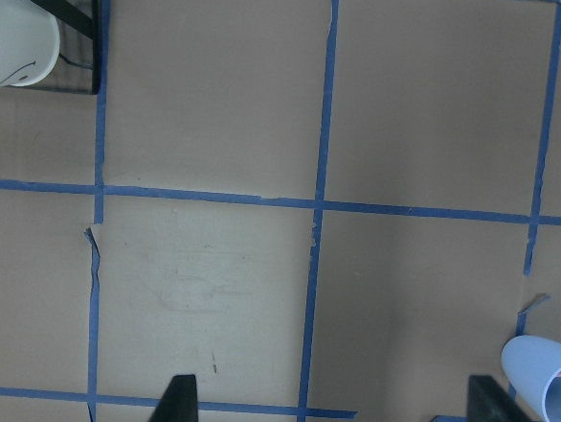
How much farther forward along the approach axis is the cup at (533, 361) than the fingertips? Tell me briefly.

Close to 27.5 centimetres.

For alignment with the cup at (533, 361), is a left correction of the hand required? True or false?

False

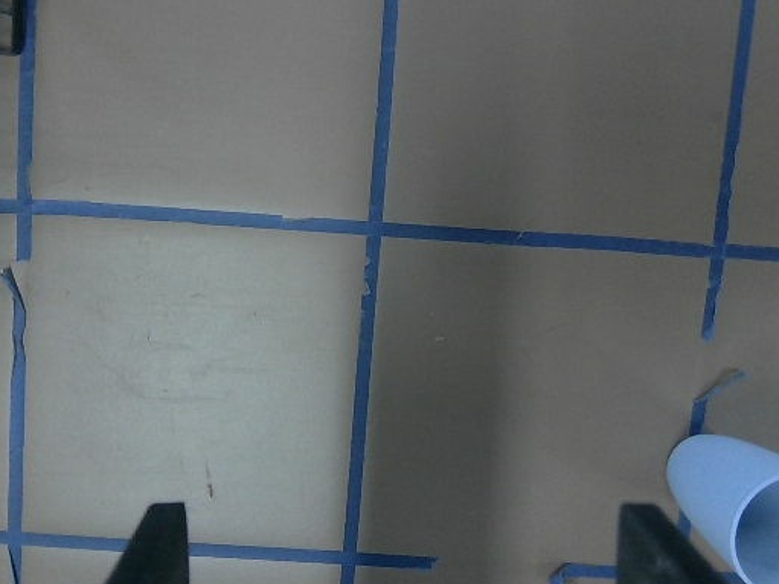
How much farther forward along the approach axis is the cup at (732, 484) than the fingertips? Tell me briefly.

Close to 25.9 centimetres.

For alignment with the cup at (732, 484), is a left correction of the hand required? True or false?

False

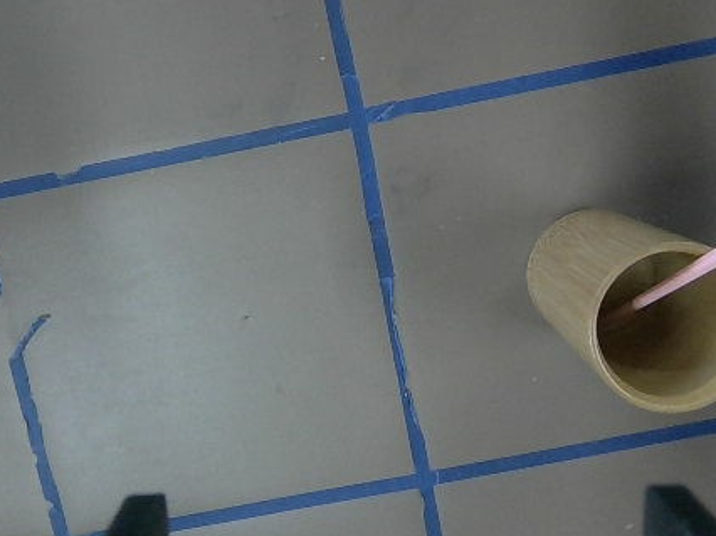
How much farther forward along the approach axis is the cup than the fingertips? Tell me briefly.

Close to 24.8 centimetres.

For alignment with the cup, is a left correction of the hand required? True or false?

False

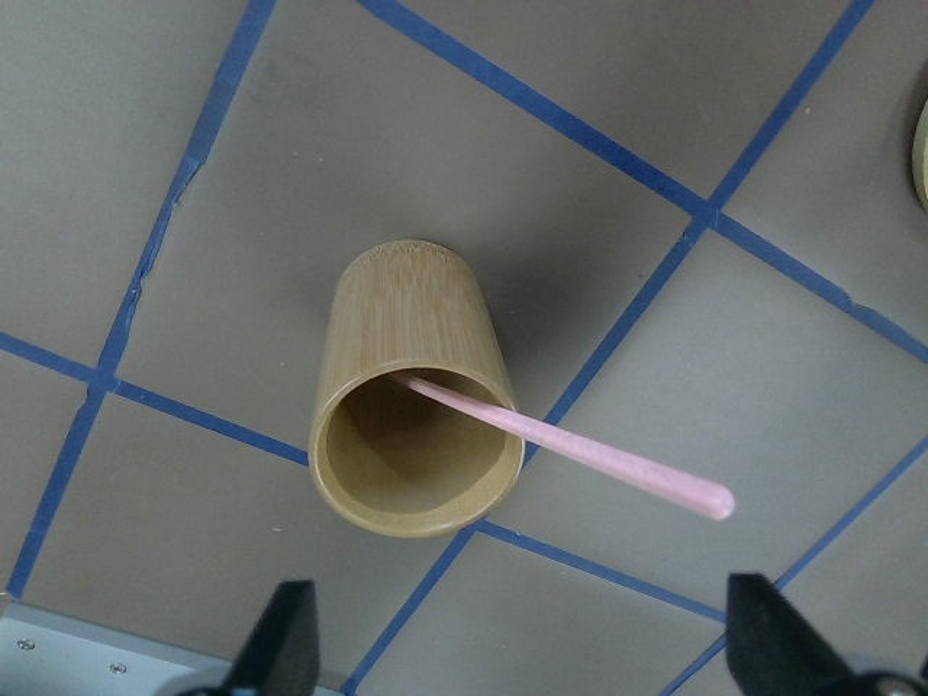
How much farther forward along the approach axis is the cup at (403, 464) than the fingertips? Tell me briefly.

Close to 14.4 centimetres.

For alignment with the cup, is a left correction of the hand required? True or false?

True

